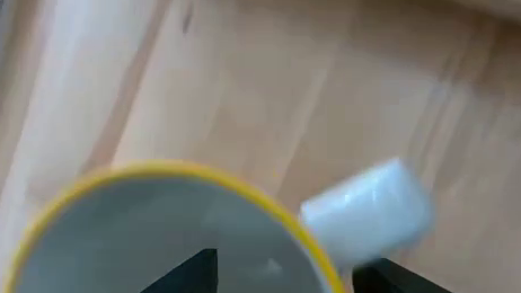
Input: Before grasping the white handle near x=369, y=216, should you move the gripper right?
Output: Yep
Input: Tell me the up/down offset of the white handle near x=369, y=216 relative to the end effector's line of sight in the wrist image. I need it in cm. Roughly is fine. Leave out the unit. Use signs: + is down.
Output: -2
